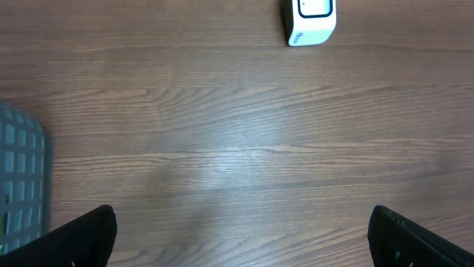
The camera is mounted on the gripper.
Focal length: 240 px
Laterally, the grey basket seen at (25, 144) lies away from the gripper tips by 29.1 centimeters left.
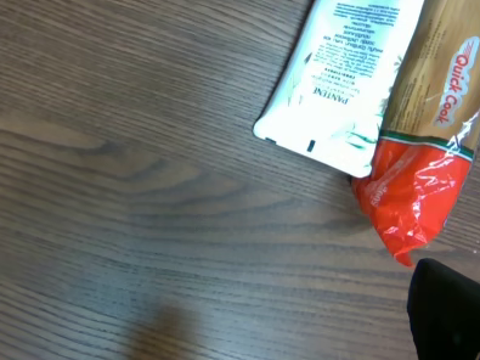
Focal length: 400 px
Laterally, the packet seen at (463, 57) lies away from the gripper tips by 14.3 centimeters right.
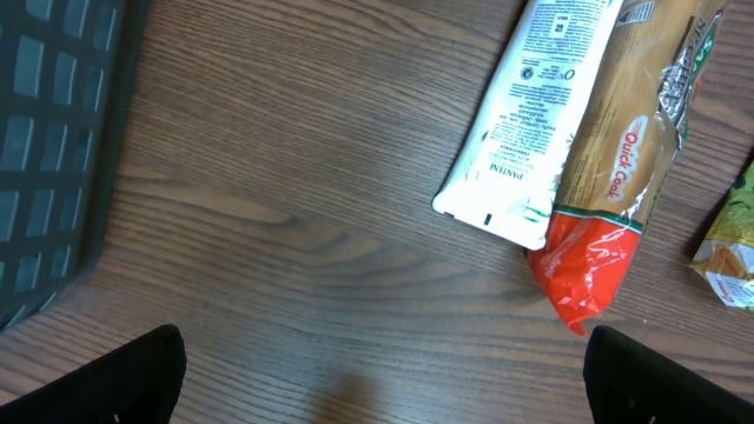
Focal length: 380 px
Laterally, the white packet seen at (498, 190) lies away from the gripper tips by 7.8 centimeters right.
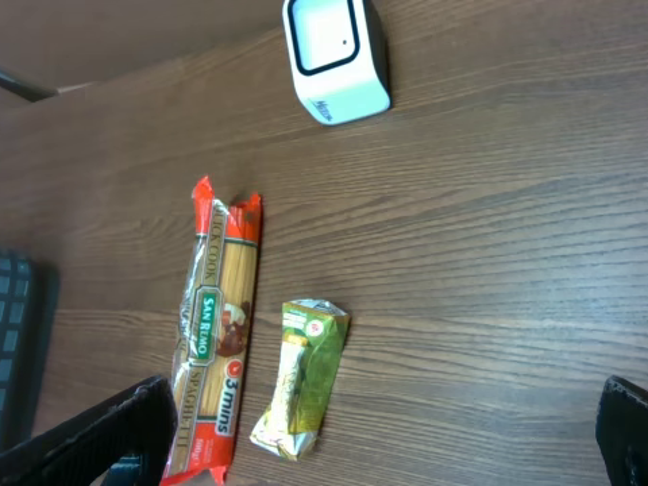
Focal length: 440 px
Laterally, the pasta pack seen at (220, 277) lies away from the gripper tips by 17.0 centimeters left.
